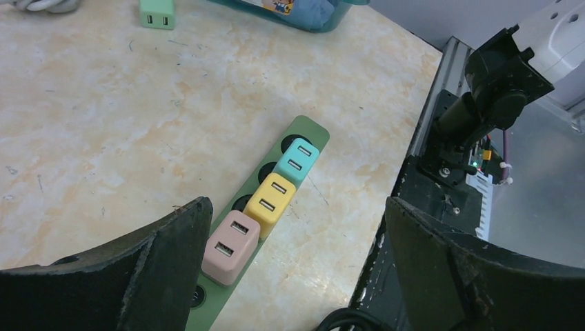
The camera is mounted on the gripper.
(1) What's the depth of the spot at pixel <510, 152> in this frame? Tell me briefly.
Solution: Along the camera's viewing axis, the spot at pixel <510, 152> is 48.8 cm out.
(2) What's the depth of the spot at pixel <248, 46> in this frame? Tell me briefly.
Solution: Along the camera's viewing axis, the spot at pixel <248, 46> is 42.1 cm out.
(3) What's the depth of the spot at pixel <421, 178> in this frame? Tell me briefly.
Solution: Along the camera's viewing axis, the spot at pixel <421, 178> is 39.4 cm out.
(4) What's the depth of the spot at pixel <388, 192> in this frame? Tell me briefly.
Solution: Along the camera's viewing axis, the spot at pixel <388, 192> is 36.6 cm out.
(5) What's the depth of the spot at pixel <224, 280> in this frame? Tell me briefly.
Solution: Along the camera's viewing axis, the spot at pixel <224, 280> is 20.1 cm out.
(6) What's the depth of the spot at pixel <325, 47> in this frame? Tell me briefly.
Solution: Along the camera's viewing axis, the spot at pixel <325, 47> is 47.6 cm out.
